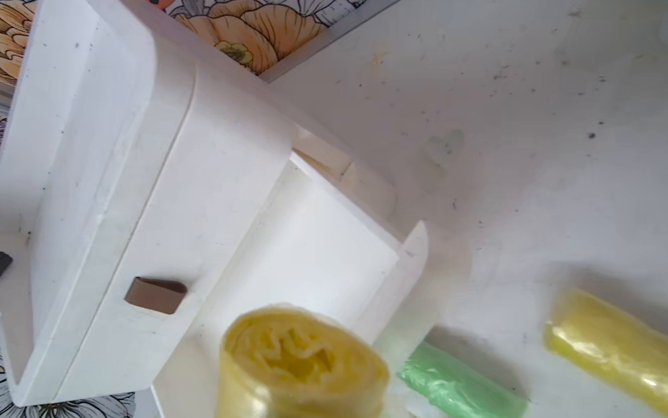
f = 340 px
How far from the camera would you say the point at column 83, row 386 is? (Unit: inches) 9 inches.
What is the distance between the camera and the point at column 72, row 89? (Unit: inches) 10 inches.
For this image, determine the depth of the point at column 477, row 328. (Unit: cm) 29 centimeters.
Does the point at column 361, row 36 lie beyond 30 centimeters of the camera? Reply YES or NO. YES.
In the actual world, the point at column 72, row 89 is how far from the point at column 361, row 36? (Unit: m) 0.31 meters.
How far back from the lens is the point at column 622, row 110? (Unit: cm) 27 centimeters.
